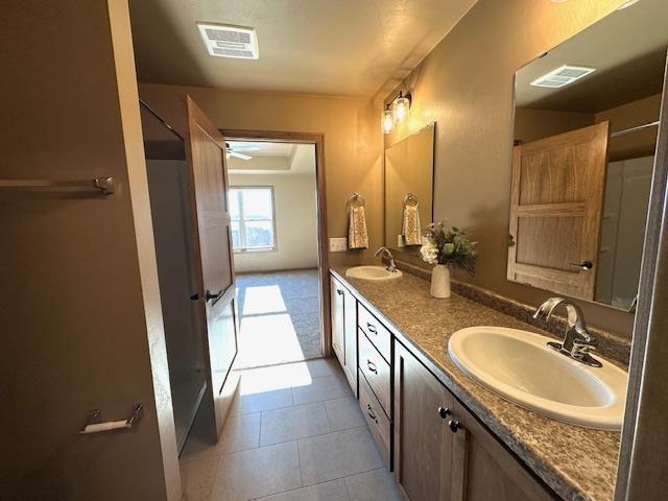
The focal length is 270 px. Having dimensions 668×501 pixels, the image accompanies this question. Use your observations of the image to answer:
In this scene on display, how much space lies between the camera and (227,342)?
206cm

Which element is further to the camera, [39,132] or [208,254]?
[208,254]

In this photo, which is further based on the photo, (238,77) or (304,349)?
(304,349)

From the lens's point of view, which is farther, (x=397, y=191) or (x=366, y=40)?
(x=397, y=191)

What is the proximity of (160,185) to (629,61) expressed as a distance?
2.61m

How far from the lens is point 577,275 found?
1.01 m

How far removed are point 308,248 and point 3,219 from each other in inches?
237

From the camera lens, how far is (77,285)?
985mm

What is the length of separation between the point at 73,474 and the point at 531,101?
7.95ft

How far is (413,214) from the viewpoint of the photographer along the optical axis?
2131mm

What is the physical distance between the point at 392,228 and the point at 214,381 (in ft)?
6.07

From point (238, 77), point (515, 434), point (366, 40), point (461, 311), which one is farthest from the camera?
point (238, 77)

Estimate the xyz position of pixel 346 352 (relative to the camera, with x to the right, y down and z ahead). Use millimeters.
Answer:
(95, 802, 2137)

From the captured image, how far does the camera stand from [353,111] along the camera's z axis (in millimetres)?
2512

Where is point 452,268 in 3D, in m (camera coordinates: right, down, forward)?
(0.74, 0.11, 1.70)

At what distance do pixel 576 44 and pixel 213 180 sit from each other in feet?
6.39

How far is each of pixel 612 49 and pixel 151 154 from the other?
2.67 meters

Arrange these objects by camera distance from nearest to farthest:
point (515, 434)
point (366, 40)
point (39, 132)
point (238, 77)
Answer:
point (515, 434) < point (39, 132) < point (366, 40) < point (238, 77)

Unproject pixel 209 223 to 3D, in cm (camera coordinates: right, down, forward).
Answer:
(-80, -17, 174)

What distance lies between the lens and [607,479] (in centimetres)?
48

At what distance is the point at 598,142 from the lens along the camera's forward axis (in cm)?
93

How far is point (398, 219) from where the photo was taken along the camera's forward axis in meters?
2.41

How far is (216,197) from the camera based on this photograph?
1929 millimetres
